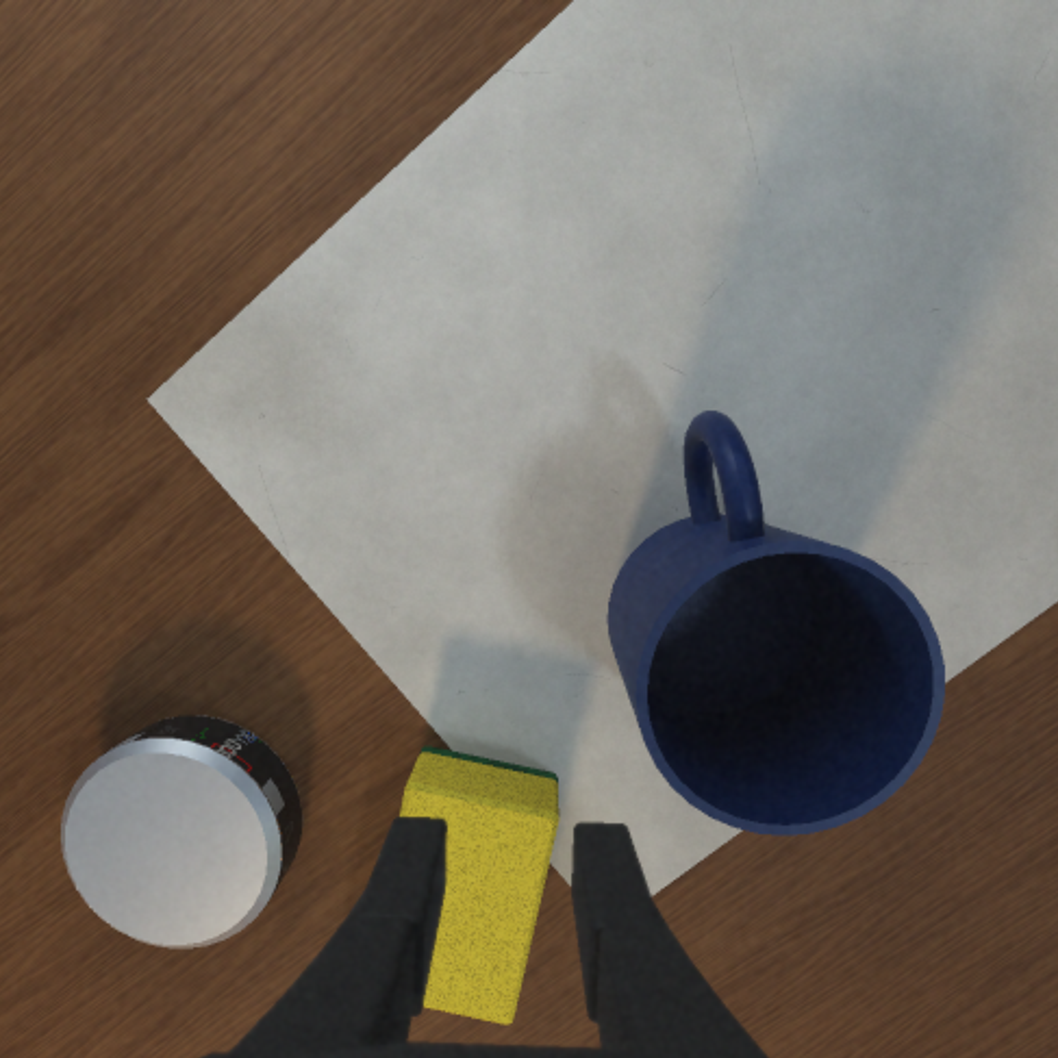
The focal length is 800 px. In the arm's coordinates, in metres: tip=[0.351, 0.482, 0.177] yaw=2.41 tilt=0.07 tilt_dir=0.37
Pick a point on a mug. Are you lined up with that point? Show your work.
Mug: at (770, 657)
Going straight down, the gripper lands at: (532, 608)
Offset right in the image ≈ 0.092 m
Offset up in the image ≈ -0.016 m
Image right, in the arm's axes = (cos(yaw), sin(yaw)) = (cos(2.41), sin(2.41)) = (-0.744, 0.668)
Image up, in the arm's axes = (-sin(yaw), cos(yaw)) = (-0.668, -0.744)
Move = offset right × image right + offset up × image up = 0.092 × (-0.744, 0.668) + (-0.016) × (-0.668, -0.744) = (-0.058, 0.073) m
Goal = tip + move = (0.351, 0.482) + (-0.058, 0.073) = (0.293, 0.555) m
Length of the move = √((-0.058)² + 0.073²) = 0.093 m
Lined up (within 0.02 m)? 0.093 ≥ 0.02, so no
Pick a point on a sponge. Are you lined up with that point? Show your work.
Sponge: at (485, 874)
Going straight down, the gripper lands at: (532, 608)
Offset right in the image ≈ -0.013 m
Offset up in the image ≈ -0.090 m
Image right, in the arm's axes = (cos(yaw), sin(yaw)) = (cos(2.41), sin(2.41)) = (-0.744, 0.668)
Image up, in the arm's axes = (-sin(yaw), cos(yaw)) = (-0.668, -0.744)
Move = offset right × image right + offset up × image up = -0.013 × (-0.744, 0.668) + (-0.090) × (-0.668, -0.744) = (0.070, 0.058) m
Goal = tip + move = (0.351, 0.482) + (0.070, 0.058) = (0.421, 0.540) m
Length of the move = √(0.070² + 0.058²) = 0.091 m
Lined up (within 0.02 m)? 0.091 ≥ 0.02, so no
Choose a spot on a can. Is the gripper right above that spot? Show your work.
Can: at (181, 830)
Going straight down, the gripper lands at: (532, 608)
Offset right in the image ≈ -0.127 m
Offset up in the image ≈ -0.082 m
Image right, in the arm's axes = (cos(yaw), sin(yaw)) = (cos(2.41), sin(2.41)) = (-0.744, 0.668)
Image up, in the arm's axes = (-sin(yaw), cos(yaw)) = (-0.668, -0.744)
Move = offset right × image right + offset up × image up = -0.127 × (-0.744, 0.668) + (-0.082) × (-0.668, -0.744) = (0.149, -0.024) m
Goal = tip + move = (0.351, 0.482) + (0.149, -0.024) = (0.500, 0.458) m
Length of the move = √(0.149² + (-0.024)²) = 0.151 m
Lined up (within 0.02 m)? 0.151 ≥ 0.02, so no
